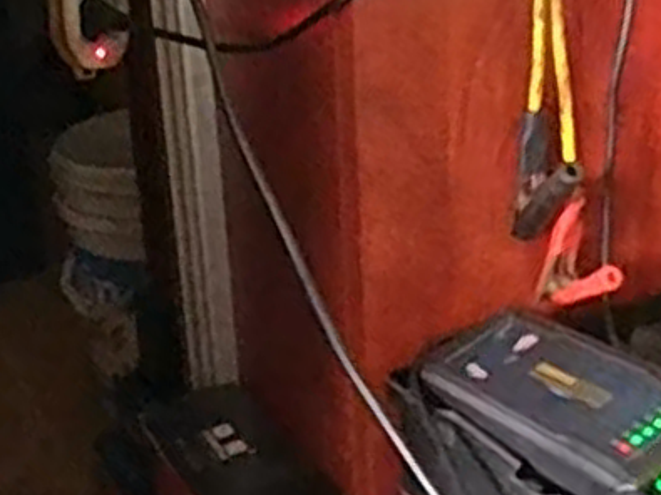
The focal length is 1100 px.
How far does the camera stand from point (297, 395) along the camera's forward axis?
0.869 m

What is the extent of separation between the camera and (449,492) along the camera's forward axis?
65.2 cm

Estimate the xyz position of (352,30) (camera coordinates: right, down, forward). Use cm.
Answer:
(1.2, -12.6, 64.2)

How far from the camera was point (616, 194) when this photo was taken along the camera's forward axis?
0.769 m

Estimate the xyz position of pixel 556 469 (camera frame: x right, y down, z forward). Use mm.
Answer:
(115, 115, 591)

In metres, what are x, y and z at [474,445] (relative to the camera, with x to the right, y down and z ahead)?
(0.081, 0.113, 0.646)

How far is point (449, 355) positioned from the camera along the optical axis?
70.0 centimetres

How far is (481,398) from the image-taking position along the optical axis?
0.651 m

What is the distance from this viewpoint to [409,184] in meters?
0.701

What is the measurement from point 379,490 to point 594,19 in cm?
34.0

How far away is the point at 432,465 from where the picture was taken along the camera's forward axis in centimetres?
66.7

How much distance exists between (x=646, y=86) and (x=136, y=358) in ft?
1.935

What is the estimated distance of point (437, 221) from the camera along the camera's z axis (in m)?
0.724

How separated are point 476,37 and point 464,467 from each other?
10.16 inches

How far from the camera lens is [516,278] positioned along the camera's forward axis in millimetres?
762
